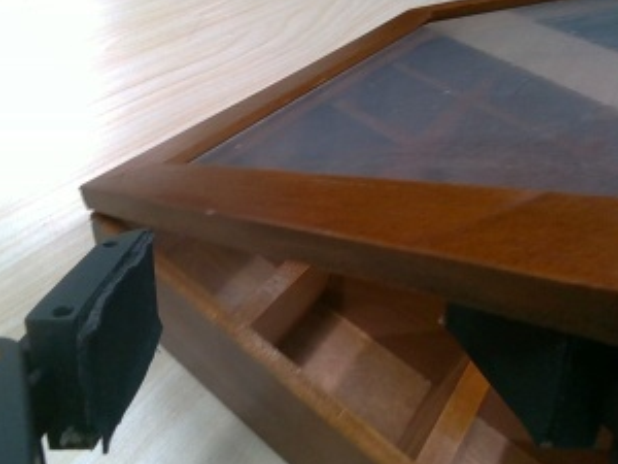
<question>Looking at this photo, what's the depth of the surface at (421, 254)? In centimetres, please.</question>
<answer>7.3 centimetres</answer>
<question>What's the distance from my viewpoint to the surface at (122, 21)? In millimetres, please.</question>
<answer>350 millimetres</answer>
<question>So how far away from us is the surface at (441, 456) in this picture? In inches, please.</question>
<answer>4.8 inches</answer>
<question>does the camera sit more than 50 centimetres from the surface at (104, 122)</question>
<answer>No</answer>
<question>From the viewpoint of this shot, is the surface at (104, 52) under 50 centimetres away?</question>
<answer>Yes</answer>
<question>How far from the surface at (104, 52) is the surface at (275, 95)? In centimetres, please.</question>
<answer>18.0 centimetres</answer>
